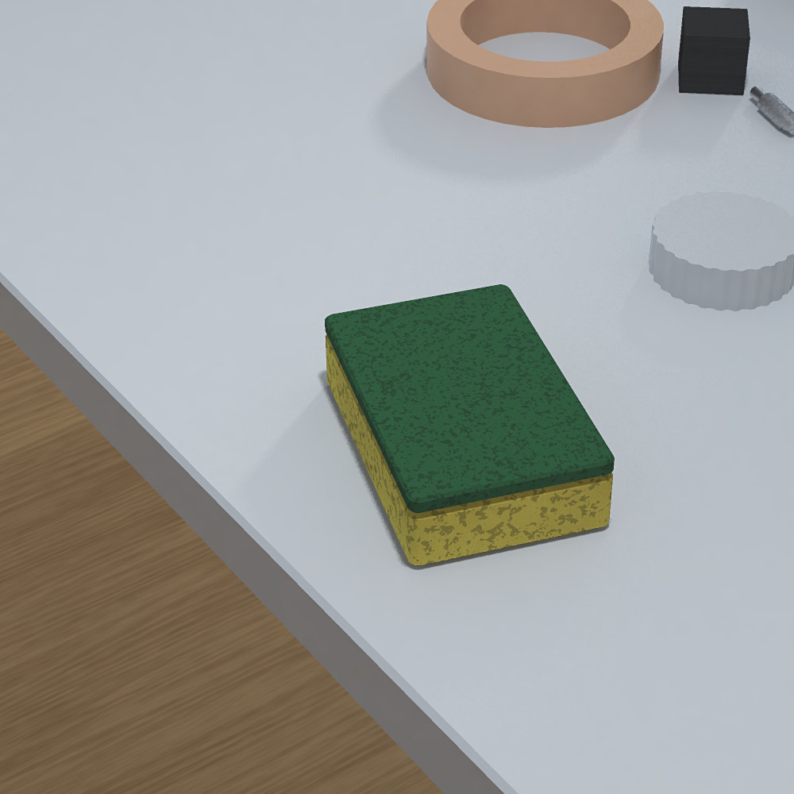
(1) How far into the scene is pixel (563,390), counting from the camera? No need to be exact.
Solution: It's 61 cm away.
(2) the sponge at (466,424) or the plug at (774,109) nearer to camera
Solution: Should be the sponge.
(3) Which of these is closer to the viewer: pixel (40,591) or the cube at (713,51)?
Solution: Going with the cube at (713,51).
(4) Depth comparison between pixel (209,17) and pixel (415,287): which is farther?
Solution: The farther one is pixel (209,17).
(5) Distance, the sponge at (466,424) to pixel (415,287)? No need to be exact.
Solution: About 12 cm.
